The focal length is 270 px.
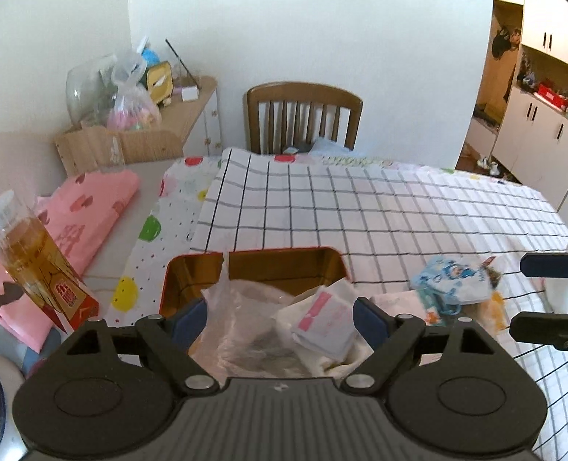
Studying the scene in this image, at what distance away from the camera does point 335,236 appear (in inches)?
15.36

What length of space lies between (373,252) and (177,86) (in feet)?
2.952

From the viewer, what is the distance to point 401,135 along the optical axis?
3.948ft

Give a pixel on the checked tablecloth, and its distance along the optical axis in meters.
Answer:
[393, 212], 0.435 meters

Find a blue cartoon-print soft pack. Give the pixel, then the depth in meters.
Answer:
(451, 281), 0.292 meters

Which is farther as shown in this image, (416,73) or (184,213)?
(416,73)

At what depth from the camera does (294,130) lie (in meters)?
1.104

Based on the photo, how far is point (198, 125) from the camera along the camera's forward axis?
2.340 feet

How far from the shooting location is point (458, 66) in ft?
3.074

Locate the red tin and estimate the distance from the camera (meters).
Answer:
[254, 254], 0.283 meters

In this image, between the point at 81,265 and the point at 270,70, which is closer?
the point at 81,265

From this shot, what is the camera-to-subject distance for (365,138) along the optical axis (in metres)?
1.212

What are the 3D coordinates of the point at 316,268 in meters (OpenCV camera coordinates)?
(0.038, 0.043, 0.310)

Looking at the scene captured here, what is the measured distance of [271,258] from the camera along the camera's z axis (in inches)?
11.50

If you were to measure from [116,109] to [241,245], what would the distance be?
0.468m

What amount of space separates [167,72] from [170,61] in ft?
0.598

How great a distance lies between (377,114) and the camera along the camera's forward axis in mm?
1130

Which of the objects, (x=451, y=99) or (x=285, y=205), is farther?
(x=451, y=99)

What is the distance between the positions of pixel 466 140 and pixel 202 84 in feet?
9.420

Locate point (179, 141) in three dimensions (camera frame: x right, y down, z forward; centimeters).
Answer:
(-22.5, -19.3, 54.0)

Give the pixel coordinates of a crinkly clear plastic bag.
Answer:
(239,329)
